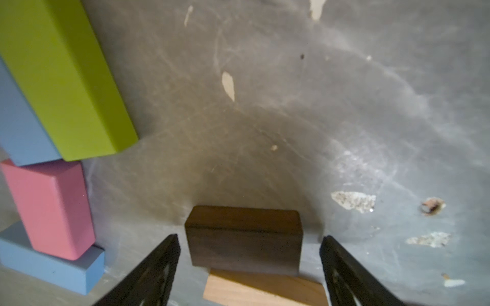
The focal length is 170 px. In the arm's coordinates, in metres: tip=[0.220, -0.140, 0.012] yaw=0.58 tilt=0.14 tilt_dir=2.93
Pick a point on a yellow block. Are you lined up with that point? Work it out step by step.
Yellow block: pixel (50, 49)
Where the gripper would land: (246, 244)
Offset right in the image ≈ -0.070 m
Offset up in the image ≈ 0.092 m
Image right, in the arm's axes = (cos(yaw), sin(yaw)) = (cos(0.58), sin(0.58)) = (0.836, 0.548)
Image up, in the arm's axes = (-sin(yaw), cos(yaw)) = (-0.548, 0.836)
Move = offset right * image right + offset up * image up = -0.070 * (0.836, 0.548) + 0.092 * (-0.548, 0.836) = (-0.109, 0.039) m
New position = tip + move = (0.220, -0.140) + (-0.109, 0.039) = (0.111, -0.101) m
Distance to move = sqrt((-0.109)^2 + 0.039^2) = 0.116 m
Lined up (within 0.02 m)? 0.116 >= 0.02, so no
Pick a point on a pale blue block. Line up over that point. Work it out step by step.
Pale blue block: pixel (77, 274)
Where the gripper would land: (246, 244)
Offset right in the image ≈ -0.111 m
Offset up in the image ≈ -0.031 m
Image right, in the arm's axes = (cos(yaw), sin(yaw)) = (cos(0.58), sin(0.58)) = (0.836, 0.548)
Image up, in the arm's axes = (-sin(yaw), cos(yaw)) = (-0.548, 0.836)
Move = offset right * image right + offset up * image up = -0.111 * (0.836, 0.548) + (-0.031) * (-0.548, 0.836) = (-0.076, -0.087) m
New position = tip + move = (0.220, -0.140) + (-0.076, -0.087) = (0.144, -0.227) m
Distance to move = sqrt((-0.076)^2 + (-0.087)^2) = 0.116 m
Lined up before the move (within 0.02 m)? 0.116 >= 0.02, so no
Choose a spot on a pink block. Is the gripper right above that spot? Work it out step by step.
Pink block: pixel (46, 186)
Where the gripper would land: (246, 244)
Offset right in the image ≈ -0.100 m
Offset up in the image ≈ 0.035 m
Image right, in the arm's axes = (cos(yaw), sin(yaw)) = (cos(0.58), sin(0.58)) = (0.836, 0.548)
Image up, in the arm's axes = (-sin(yaw), cos(yaw)) = (-0.548, 0.836)
Move = offset right * image right + offset up * image up = -0.100 * (0.836, 0.548) + 0.035 * (-0.548, 0.836) = (-0.103, -0.026) m
New position = tip + move = (0.220, -0.140) + (-0.103, -0.026) = (0.117, -0.166) m
Distance to move = sqrt((-0.103)^2 + (-0.026)^2) = 0.106 m
Lined up (within 0.02 m)? 0.106 >= 0.02, so no
